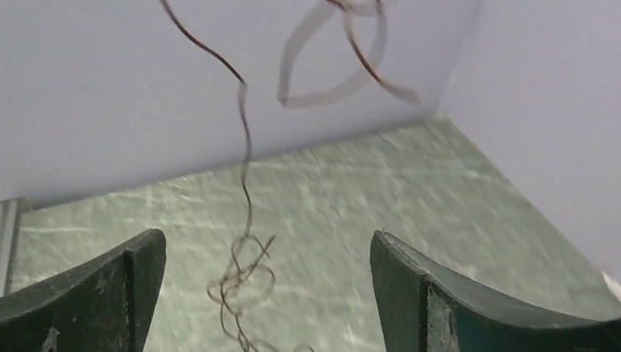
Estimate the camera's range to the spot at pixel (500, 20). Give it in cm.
About 62.7 cm

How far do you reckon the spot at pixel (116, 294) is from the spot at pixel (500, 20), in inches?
About 26.2 in

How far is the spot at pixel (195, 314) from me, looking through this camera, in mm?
About 471 mm

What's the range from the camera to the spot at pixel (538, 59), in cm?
About 57.8 cm

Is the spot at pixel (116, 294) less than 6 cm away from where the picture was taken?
No

